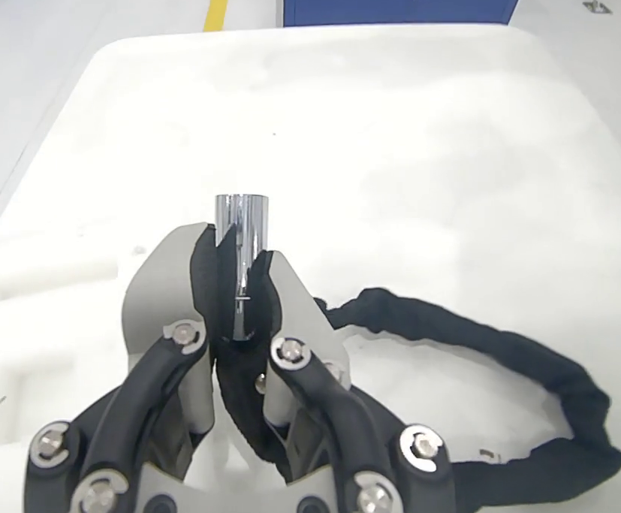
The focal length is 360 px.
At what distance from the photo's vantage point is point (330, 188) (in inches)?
13.20

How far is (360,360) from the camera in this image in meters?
0.25

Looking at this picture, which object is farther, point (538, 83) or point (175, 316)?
point (538, 83)

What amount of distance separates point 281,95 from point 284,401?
15.62 inches

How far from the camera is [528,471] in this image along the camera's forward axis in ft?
0.68

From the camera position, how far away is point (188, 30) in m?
1.72

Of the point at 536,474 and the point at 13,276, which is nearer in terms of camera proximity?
the point at 536,474

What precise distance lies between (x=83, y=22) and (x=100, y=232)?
227.3 cm

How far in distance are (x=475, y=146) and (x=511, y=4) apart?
0.92 meters

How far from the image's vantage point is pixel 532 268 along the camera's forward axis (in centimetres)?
29.9

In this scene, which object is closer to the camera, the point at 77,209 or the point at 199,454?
the point at 199,454

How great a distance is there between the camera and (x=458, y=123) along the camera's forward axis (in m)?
0.40

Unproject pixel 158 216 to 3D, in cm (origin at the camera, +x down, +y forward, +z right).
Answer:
(-3.6, 30.3, -13.4)

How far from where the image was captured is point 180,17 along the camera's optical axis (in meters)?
1.80

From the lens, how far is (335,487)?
64 millimetres

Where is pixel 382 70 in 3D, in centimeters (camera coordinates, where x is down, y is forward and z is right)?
(-22.2, 44.9, 8.6)

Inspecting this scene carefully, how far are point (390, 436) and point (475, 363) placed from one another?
0.644ft
